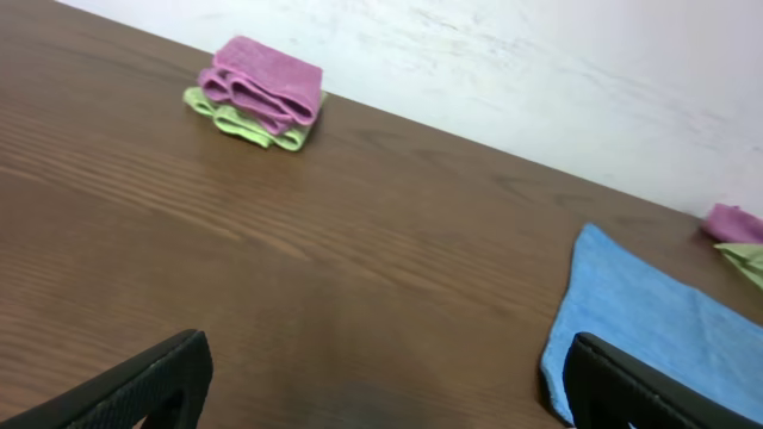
Which horizontal direction does the yellow-green cloth seen at (234, 123) take toward the blue cloth seen at (650, 315) in this image, right or left?
Right

In the image, is the blue cloth seen at (650, 315) down or up with respect to the yellow-green cloth seen at (234, 123)?
Down

Would a 20 inches advance along the gripper axis leave the fingertips short of the level of the blue cloth seen at (650, 315)? Write 1 for yes and 0 for no.
0

